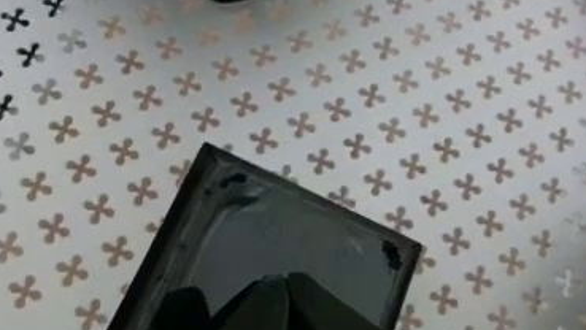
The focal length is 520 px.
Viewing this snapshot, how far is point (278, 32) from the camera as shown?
0.135 m

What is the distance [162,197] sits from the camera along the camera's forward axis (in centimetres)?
11.5

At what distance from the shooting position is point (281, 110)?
12.9 cm

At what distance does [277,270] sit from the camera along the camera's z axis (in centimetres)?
11.6

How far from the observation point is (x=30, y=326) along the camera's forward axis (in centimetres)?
10.0

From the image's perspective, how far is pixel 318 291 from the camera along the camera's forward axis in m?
0.093

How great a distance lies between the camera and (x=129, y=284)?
0.351ft

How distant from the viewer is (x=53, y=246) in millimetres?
105

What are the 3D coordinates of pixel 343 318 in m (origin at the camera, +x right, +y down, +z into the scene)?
(0.008, 0.024, 0.081)

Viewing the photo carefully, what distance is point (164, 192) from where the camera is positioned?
115 millimetres
